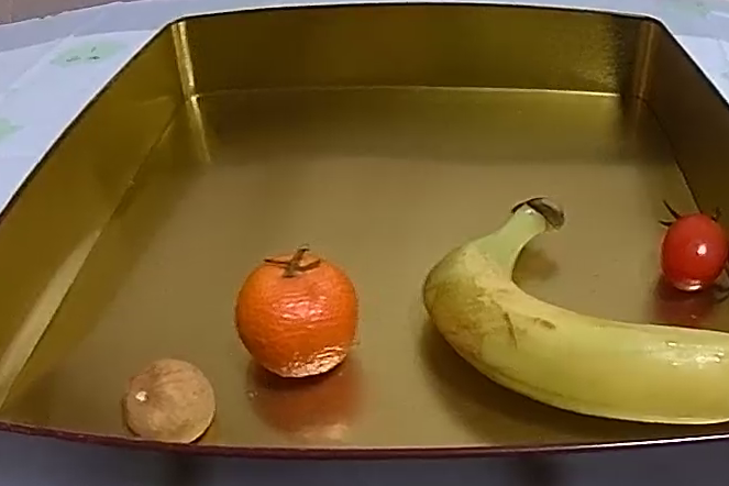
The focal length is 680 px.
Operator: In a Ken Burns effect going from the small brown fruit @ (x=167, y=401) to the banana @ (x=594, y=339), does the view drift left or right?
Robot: right
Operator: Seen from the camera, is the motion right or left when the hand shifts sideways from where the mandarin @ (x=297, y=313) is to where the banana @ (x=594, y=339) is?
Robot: right
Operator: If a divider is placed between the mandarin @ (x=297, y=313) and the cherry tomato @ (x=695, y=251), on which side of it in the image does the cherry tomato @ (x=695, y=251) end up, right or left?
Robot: right
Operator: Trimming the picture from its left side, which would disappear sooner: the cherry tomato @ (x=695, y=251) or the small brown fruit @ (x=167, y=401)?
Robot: the small brown fruit
